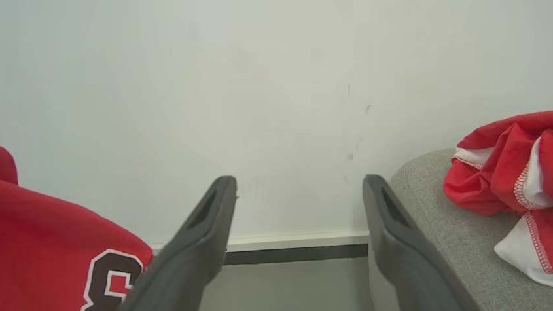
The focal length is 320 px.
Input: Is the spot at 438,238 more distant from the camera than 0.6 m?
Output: No
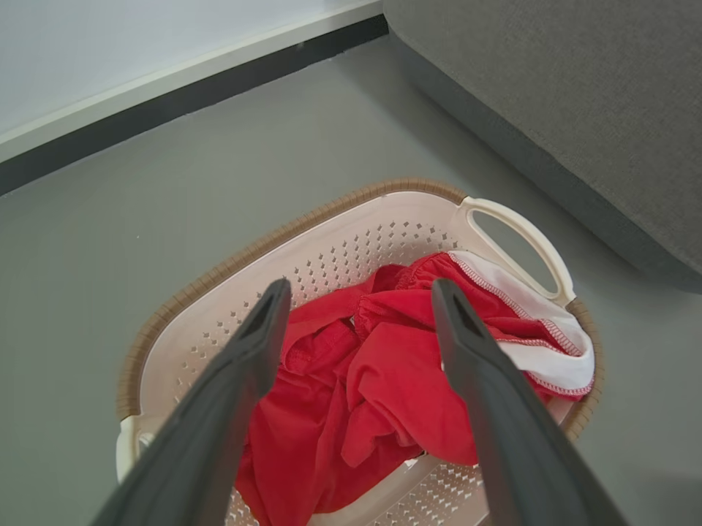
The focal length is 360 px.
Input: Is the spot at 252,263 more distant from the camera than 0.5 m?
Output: No
